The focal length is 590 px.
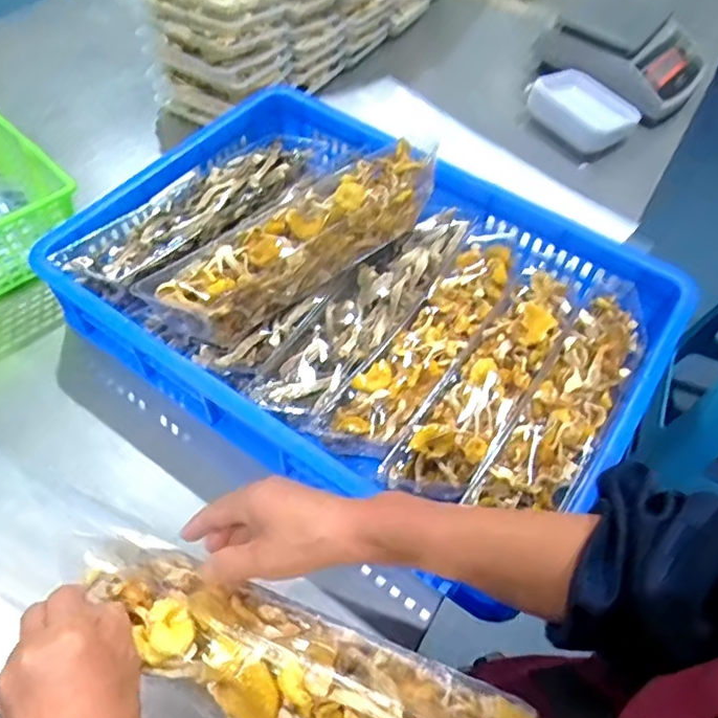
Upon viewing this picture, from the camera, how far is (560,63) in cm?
94.4

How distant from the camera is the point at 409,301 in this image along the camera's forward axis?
62.8cm

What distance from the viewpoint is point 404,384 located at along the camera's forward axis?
56.0cm

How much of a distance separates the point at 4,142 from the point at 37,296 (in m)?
0.195

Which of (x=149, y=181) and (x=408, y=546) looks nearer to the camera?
(x=408, y=546)

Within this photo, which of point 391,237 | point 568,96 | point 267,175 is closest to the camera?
point 391,237

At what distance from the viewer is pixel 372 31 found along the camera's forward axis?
994 millimetres

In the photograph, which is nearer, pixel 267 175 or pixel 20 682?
pixel 20 682

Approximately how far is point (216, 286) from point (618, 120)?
0.729 meters

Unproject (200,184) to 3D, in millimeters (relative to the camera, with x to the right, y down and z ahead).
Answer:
(-185, -204, 688)

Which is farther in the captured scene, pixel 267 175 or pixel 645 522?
pixel 267 175

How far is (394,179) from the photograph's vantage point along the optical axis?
61.5 cm

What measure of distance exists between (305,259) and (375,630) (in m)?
0.346

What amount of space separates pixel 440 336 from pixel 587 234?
0.704 ft

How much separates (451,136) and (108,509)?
2.461 ft

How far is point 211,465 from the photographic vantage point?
0.580 metres

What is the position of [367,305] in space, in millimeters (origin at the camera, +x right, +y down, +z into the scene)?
(10, -57, 625)

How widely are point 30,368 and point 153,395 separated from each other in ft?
0.464

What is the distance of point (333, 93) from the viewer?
0.988 metres

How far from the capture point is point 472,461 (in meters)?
0.531

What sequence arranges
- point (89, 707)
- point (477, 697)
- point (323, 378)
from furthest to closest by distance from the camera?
point (323, 378), point (477, 697), point (89, 707)

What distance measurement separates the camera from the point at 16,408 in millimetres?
608

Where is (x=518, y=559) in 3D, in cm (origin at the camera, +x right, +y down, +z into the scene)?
(9.4, 11.8, 34.7)
